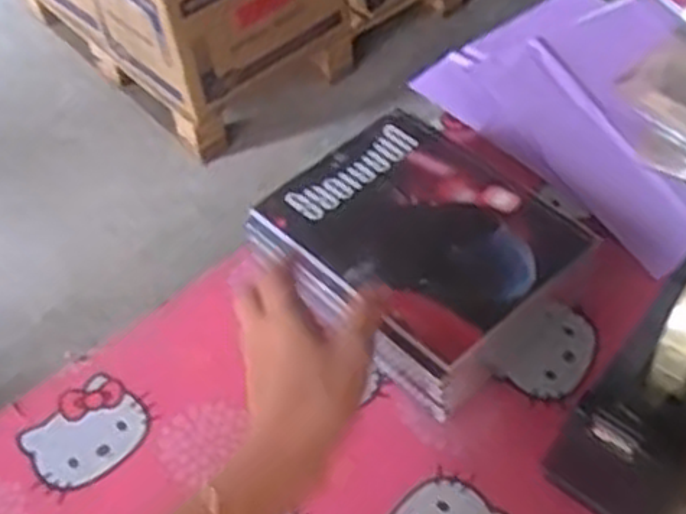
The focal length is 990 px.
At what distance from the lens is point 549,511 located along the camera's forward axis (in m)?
0.613

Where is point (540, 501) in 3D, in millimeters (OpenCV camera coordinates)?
(125, 154, 619)

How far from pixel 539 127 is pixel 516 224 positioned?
175 millimetres

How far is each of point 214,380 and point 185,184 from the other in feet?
4.511

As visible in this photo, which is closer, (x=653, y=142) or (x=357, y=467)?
(x=357, y=467)

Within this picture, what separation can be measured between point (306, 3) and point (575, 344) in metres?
1.637

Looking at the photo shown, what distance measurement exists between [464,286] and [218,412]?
0.189 metres

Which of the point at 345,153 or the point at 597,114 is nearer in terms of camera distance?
the point at 345,153

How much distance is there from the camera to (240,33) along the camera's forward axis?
211.6 centimetres

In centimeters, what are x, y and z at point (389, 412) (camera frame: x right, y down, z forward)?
(3.1, 10.5, 66.8)

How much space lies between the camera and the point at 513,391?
0.676 metres

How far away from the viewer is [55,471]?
2.196 feet

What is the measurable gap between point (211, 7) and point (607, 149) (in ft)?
4.600

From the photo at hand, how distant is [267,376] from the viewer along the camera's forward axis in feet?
1.702

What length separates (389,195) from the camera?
726mm

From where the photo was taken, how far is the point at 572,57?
915 millimetres

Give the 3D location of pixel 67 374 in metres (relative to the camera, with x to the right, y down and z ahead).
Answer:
(-0.197, 0.084, 0.717)

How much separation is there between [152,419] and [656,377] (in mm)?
338

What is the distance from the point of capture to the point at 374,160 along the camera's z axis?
0.746 metres

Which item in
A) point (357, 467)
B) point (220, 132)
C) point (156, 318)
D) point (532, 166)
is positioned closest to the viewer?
point (357, 467)

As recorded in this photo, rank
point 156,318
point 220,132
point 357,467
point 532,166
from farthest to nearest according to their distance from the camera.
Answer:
point 220,132
point 532,166
point 156,318
point 357,467

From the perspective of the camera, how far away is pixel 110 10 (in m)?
2.186

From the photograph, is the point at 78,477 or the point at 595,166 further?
the point at 595,166
